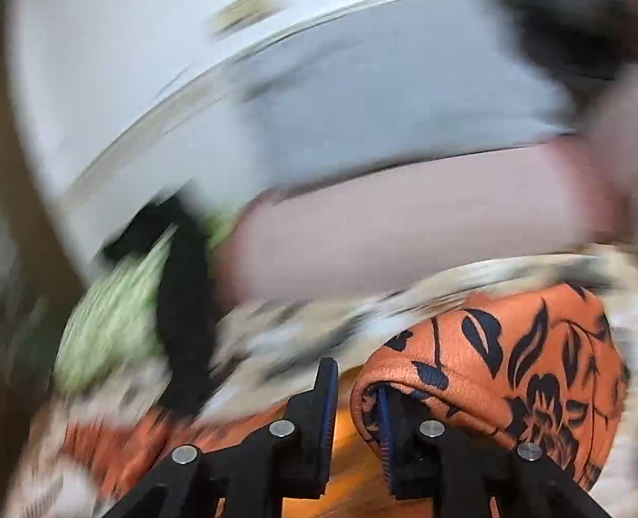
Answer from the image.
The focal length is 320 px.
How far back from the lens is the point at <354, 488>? 9.0 inches or so.
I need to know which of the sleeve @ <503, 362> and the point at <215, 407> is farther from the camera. I think the point at <215, 407>.
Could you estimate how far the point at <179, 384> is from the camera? 18.5 inches.
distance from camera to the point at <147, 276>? The camera is 21.9 inches from the point at <147, 276>.
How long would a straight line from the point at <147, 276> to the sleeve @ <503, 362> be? 23.9 inches or so.
